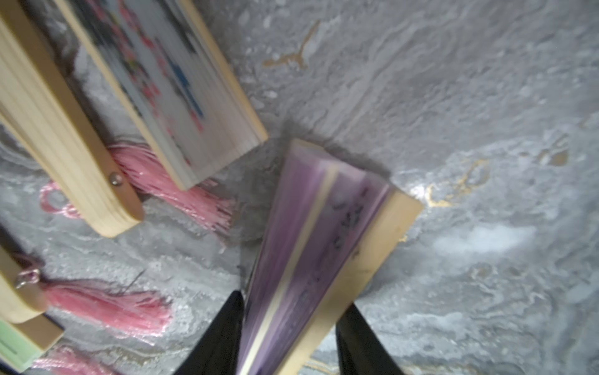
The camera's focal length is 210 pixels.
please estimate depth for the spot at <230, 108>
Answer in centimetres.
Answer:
Roughly 6.1 centimetres from the viewpoint.
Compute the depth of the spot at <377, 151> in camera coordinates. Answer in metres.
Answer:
The depth is 0.067 metres.
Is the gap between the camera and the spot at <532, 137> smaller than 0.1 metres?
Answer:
Yes
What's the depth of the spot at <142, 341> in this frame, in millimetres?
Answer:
About 112 millimetres from the camera.
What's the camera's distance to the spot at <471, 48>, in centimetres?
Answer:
About 5.6 centimetres from the camera.
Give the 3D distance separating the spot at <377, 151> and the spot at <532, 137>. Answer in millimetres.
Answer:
Roughly 44 millimetres.
